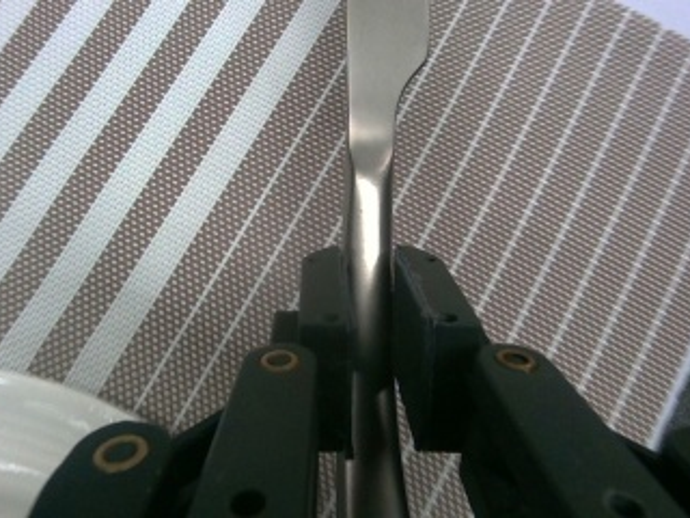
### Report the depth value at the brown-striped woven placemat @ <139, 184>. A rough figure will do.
It's roughly 0.15 meters from the lens.

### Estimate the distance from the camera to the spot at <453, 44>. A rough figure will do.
That's 0.16 meters.

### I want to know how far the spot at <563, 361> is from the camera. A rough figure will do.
0.15 meters or so.

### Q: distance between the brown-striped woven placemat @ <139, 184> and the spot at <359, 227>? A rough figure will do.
They're about 0.08 meters apart.

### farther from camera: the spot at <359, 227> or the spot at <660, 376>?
The farther one is the spot at <660, 376>.

